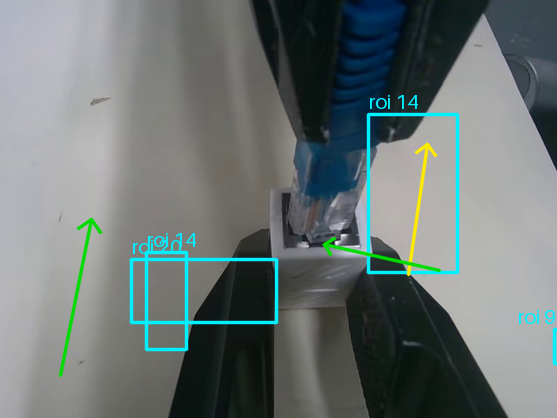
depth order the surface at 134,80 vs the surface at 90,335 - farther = surface at 134,80
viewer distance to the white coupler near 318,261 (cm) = 7.2
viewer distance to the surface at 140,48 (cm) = 13.8
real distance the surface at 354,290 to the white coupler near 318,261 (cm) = 1.5
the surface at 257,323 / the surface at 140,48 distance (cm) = 12.7
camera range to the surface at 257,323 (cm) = 6.0
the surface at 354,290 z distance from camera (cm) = 8.0
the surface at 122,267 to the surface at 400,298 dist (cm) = 7.6
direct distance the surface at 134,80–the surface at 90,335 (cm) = 9.3
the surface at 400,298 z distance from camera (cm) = 6.5
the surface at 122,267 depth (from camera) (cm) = 9.9
